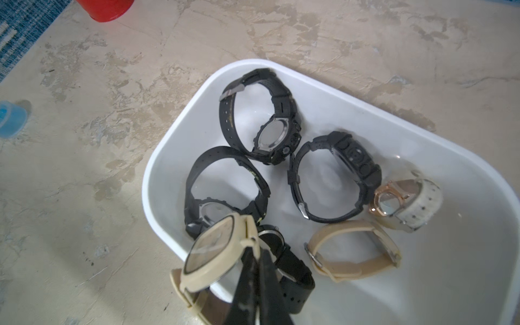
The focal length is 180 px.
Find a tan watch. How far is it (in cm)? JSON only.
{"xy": [342, 271], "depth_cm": 15.8}
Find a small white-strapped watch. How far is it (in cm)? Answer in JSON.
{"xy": [407, 201], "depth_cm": 13.0}
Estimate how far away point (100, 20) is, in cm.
32.6
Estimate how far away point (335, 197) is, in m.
0.188
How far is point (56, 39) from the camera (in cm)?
33.3
